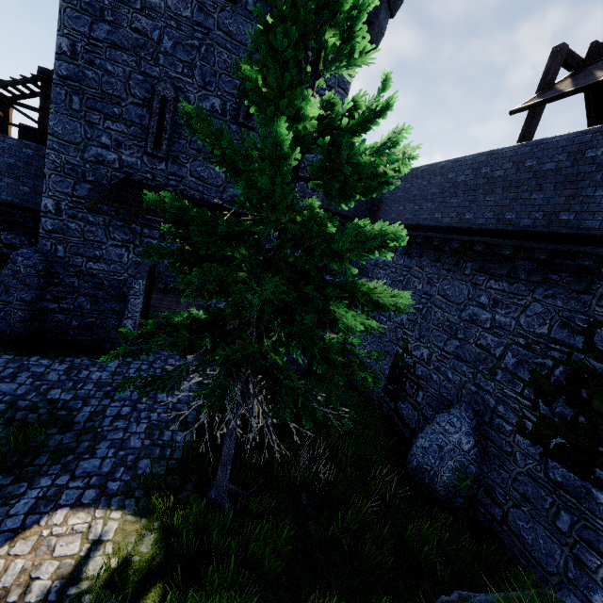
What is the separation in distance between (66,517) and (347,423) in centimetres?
527

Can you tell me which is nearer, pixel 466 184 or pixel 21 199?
pixel 466 184

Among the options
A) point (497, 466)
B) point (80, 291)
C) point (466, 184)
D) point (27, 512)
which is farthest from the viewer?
point (80, 291)

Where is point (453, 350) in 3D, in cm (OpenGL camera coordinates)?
(522, -170, -1035)

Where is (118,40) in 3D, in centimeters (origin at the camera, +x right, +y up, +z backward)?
(-593, 846, -976)

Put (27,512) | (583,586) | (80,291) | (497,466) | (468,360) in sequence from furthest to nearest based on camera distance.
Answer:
1. (80,291)
2. (468,360)
3. (497,466)
4. (583,586)
5. (27,512)

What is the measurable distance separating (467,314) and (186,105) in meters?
9.80

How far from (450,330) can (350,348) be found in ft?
21.0

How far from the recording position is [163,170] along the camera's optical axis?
11086 mm

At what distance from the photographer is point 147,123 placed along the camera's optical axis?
10578mm

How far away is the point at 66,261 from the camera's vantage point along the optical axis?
10992 mm

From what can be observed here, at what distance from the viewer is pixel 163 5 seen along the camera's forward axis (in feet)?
32.3

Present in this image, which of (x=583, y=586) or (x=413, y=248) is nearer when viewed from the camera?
(x=583, y=586)

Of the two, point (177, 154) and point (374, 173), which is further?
point (177, 154)

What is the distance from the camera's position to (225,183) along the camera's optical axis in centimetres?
1179

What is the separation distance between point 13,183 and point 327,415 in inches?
620

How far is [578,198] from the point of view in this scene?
7223 mm

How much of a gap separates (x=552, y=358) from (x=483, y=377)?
1.98 m

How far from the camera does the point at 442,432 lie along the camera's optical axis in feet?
30.2

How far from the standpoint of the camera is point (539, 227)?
26.1 feet

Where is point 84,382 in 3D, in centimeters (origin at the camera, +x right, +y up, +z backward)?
(-665, -247, -923)

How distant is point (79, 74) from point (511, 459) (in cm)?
1725

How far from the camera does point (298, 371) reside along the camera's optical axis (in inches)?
556
